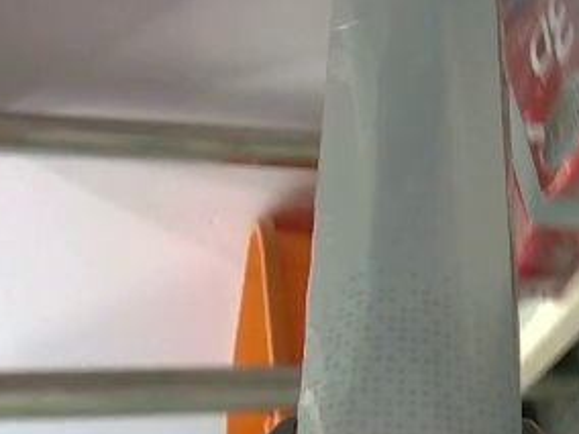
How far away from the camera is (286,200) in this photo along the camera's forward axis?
57.9 cm

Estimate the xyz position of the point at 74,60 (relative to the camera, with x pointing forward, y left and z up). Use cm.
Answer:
(47.3, 11.5, 8.4)

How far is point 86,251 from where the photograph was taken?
2.015ft

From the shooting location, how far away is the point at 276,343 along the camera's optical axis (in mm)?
467

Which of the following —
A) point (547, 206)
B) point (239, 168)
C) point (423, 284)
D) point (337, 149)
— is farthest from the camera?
point (239, 168)

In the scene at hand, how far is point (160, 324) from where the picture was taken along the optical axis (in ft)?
2.305

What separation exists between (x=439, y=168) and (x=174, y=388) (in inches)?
11.11

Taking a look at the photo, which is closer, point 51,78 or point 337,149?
point 337,149

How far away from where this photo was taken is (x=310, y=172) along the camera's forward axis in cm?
55.4

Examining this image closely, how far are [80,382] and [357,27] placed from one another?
27.8 cm

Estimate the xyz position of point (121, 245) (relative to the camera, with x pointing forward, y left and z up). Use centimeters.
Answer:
(61.1, 12.0, -2.3)

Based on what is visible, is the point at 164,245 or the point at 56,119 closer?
the point at 56,119

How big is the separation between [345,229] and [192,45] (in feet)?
1.141

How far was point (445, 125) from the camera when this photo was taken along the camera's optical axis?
0.151 m

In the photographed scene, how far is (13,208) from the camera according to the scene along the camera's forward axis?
0.571 m

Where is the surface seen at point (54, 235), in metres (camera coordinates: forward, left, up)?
(0.596, 0.163, -0.015)

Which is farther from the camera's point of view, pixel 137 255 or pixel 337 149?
pixel 137 255

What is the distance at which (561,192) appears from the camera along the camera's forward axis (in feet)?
0.882

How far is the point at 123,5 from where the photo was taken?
44.7 cm

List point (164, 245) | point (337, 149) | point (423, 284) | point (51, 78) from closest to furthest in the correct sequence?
1. point (423, 284)
2. point (337, 149)
3. point (51, 78)
4. point (164, 245)

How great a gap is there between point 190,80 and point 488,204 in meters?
0.369

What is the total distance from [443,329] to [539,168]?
167mm

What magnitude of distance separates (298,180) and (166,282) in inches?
6.26
